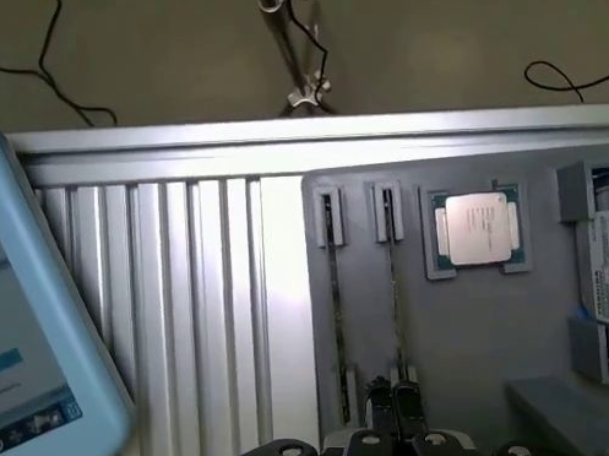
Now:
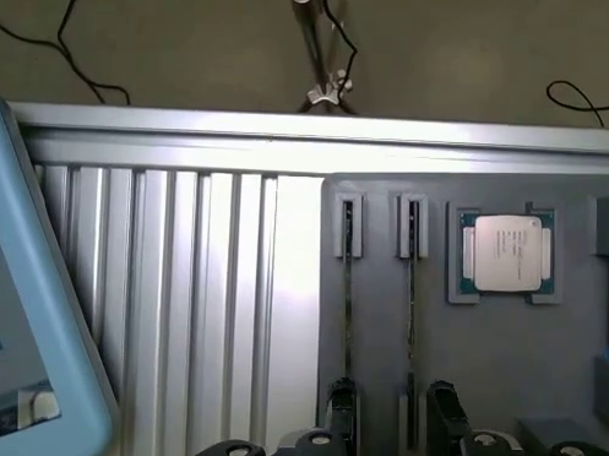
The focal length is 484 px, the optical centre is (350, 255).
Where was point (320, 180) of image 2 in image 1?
[299, 178]
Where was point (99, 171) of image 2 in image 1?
[95, 189]
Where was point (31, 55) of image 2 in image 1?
[15, 86]
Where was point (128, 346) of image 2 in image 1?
[137, 348]
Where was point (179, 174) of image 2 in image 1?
[169, 185]
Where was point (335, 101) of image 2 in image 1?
[314, 102]
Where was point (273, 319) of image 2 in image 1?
[269, 309]
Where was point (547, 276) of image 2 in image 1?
[516, 246]
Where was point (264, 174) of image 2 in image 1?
[247, 178]
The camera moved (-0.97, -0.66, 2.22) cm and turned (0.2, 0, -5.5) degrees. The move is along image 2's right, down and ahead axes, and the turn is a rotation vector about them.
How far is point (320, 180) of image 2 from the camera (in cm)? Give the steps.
Same point in image 1: (299, 178)
Lens distortion: small
Corrected for the turn = (299, 178) rotated by (-0.2, 0, 5.5) degrees = (307, 175)
Parallax in x = 307 - 320 = -13 px
Pixels from centre = 307 - 350 = -43 px
Depth = (focal length * move right - pixels from centre * move ahead) / parallax = (484 * (-0.97) - (-43) * 2.22) / (-13) = (-469.48 - (-95.46)) / (-13) = -374.02 / (-13) = 28.8 cm
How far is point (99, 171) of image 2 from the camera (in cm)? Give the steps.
Same point in image 1: (95, 189)
Lens distortion: small
Corrected for the turn = (95, 189) rotated by (-0.2, 0, 5.5) degrees = (103, 167)
Parallax in x = 103 - 99 = 4 px, too small to triangulate
Estimated depth: about 29.0 cm
